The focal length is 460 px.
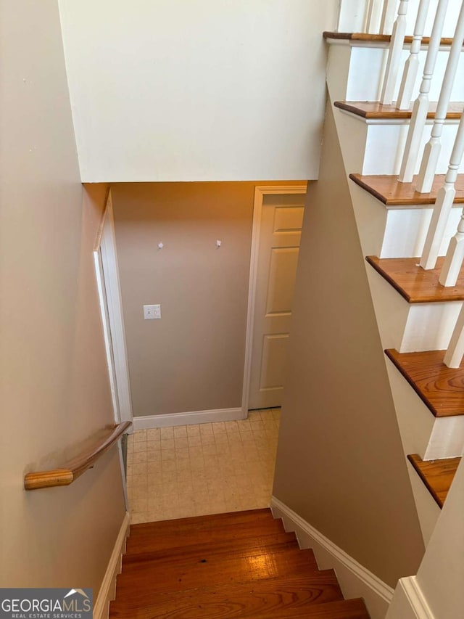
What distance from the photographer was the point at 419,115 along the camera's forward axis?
1.37 m

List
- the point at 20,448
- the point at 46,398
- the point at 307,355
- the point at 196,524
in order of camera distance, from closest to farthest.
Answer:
the point at 20,448 → the point at 46,398 → the point at 307,355 → the point at 196,524

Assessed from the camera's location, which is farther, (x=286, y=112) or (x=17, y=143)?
(x=286, y=112)

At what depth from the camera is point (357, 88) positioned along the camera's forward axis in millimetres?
1622

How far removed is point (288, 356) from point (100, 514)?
118 cm

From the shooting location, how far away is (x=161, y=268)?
310 cm

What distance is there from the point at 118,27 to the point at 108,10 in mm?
57

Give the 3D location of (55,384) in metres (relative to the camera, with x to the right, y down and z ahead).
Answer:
(-0.51, 0.22, 1.31)

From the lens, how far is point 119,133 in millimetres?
1717

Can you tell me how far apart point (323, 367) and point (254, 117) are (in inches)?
41.8

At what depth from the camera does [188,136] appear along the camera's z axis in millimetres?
1763

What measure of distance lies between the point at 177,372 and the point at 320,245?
192 cm

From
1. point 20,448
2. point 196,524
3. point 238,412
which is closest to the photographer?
point 20,448

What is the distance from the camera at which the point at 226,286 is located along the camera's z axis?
3.28m

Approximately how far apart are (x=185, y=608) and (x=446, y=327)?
156cm

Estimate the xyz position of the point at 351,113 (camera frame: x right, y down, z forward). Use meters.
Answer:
(0.41, -0.68, 1.59)

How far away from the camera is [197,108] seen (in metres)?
1.73

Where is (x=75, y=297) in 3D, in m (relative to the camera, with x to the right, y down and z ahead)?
(-0.55, -0.04, 1.61)

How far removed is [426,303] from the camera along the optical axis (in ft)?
4.23

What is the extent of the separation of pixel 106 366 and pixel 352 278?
133cm

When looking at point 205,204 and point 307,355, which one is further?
point 205,204

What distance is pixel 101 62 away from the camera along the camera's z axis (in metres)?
1.60

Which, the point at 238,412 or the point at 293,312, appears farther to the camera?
the point at 238,412
